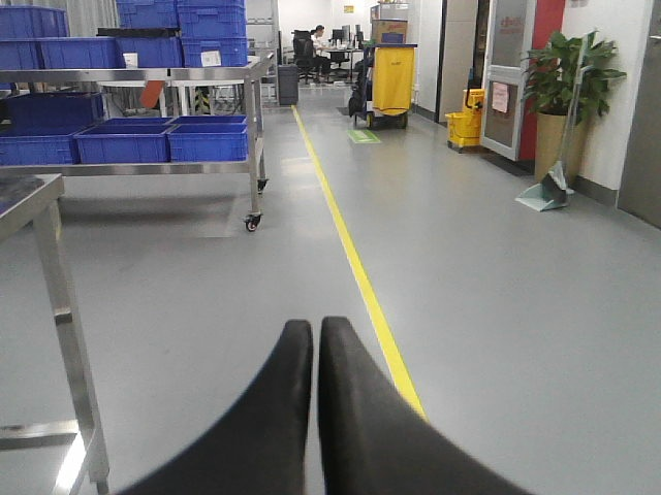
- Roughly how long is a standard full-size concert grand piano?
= About 2.7 metres (9 feet)
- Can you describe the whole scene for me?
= This is a wide indoor space with a smooth grey floor and a yellow line running along it. Metal shelving with blue bins stands on the left, while cleaning equipment, a doorway and a potted plant are on the right. Someone is sitting at a desk in the far background, and the dark tips of a gripper show at the bottom.
- Is the gap between the camera and the potted plant at (566, 93) smaller than 5.8 m?
= Yep.
- Can you estimate how far the spot at pixel (575, 314) is from the spot at pixel (464, 211)? [metres]
= 1.22
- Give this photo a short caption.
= A tidy indoor workspace with a shiny floor
